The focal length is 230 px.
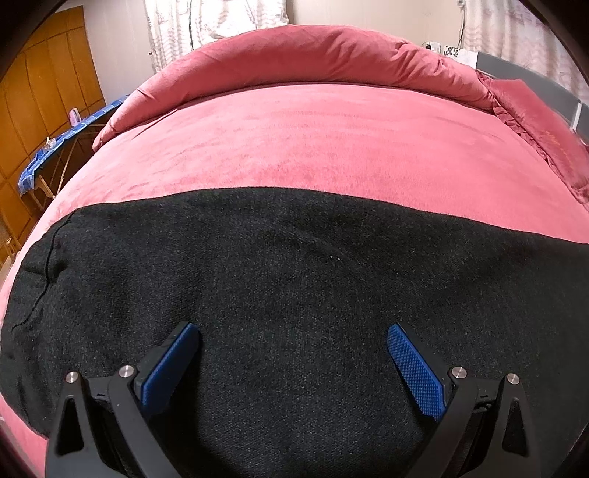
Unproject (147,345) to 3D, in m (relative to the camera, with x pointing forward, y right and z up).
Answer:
(0.099, -0.079, -0.048)

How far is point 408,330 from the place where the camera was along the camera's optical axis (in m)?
0.095

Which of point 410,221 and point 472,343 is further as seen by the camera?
point 410,221

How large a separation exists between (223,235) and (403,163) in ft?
0.728

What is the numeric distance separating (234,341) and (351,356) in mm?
59

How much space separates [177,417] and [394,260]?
151mm

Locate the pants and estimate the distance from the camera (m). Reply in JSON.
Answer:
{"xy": [295, 294], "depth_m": 0.119}

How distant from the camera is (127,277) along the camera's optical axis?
12.0 cm

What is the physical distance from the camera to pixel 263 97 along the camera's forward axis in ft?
1.334

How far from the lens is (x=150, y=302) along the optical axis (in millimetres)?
114

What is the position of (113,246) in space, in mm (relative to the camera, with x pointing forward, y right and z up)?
(130, -133, 9)

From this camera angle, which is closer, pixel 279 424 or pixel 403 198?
pixel 279 424

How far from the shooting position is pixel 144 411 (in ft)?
0.153

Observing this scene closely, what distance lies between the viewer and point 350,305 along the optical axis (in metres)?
0.117

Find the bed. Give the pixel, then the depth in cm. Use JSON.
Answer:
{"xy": [313, 140], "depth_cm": 26.7}

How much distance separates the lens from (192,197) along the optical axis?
0.525 feet

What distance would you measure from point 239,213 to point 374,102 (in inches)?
17.53

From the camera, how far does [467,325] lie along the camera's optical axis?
106 mm

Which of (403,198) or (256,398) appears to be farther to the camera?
(403,198)
